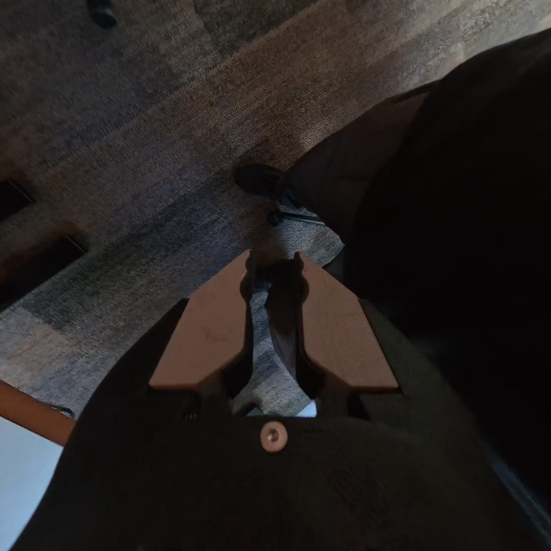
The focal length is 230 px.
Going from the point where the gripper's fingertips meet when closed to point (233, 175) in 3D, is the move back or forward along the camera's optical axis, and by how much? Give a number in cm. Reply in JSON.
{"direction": "forward", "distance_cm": 69.8}

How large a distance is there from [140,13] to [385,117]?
0.833 metres

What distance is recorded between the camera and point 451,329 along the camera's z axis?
0.149 meters

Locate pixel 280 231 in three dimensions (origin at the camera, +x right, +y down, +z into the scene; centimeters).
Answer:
(2.2, -18.5, 97.3)

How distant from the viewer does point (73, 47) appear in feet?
2.065

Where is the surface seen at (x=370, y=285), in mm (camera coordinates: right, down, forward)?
(91, 9, 221)

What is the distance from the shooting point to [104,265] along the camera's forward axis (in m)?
0.797

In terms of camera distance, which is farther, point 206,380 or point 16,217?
point 16,217

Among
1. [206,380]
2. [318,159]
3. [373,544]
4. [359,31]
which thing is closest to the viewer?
[373,544]

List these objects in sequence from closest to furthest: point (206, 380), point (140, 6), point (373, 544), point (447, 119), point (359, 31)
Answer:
1. point (373, 544)
2. point (206, 380)
3. point (447, 119)
4. point (140, 6)
5. point (359, 31)

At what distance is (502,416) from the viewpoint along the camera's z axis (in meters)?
0.121

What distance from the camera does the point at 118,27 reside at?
2.123 feet

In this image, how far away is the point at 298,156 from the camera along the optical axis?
0.909 meters

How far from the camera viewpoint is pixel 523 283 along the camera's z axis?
0.397 ft

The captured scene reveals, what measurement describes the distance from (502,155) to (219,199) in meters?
0.824

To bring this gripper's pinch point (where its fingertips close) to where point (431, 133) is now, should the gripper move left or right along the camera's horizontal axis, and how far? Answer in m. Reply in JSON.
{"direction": "right", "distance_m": 0.131}

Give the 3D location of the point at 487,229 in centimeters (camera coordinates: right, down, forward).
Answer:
(12.9, -2.8, 14.0)

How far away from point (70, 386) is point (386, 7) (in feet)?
6.058

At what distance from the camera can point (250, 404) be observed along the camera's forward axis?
1164 mm

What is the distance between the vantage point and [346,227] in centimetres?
34.9

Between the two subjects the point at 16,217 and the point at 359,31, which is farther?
the point at 359,31

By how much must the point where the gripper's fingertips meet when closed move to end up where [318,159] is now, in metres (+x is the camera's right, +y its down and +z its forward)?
(0.078, -0.193, 0.262)

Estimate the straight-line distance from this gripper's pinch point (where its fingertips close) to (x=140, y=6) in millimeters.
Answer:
969

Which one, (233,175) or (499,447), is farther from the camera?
(233,175)

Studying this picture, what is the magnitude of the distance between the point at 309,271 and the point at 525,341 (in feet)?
0.378

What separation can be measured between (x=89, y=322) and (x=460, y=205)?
1060mm

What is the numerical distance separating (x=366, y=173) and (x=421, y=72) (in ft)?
3.672
